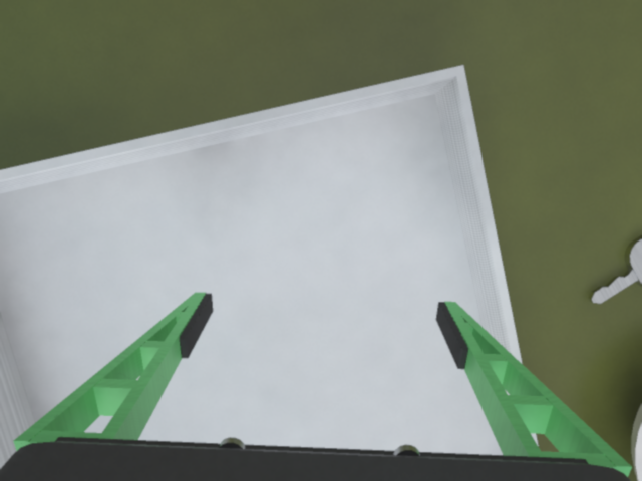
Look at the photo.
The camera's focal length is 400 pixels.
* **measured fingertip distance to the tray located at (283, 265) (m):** 0.04
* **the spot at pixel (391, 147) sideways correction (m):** right 0.03
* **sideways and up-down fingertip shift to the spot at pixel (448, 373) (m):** right 0.06, down 0.05
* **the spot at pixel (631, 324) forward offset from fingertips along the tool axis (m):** 0.04
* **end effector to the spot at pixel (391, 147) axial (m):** 0.05
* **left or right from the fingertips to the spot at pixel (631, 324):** right
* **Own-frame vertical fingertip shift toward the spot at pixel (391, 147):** up
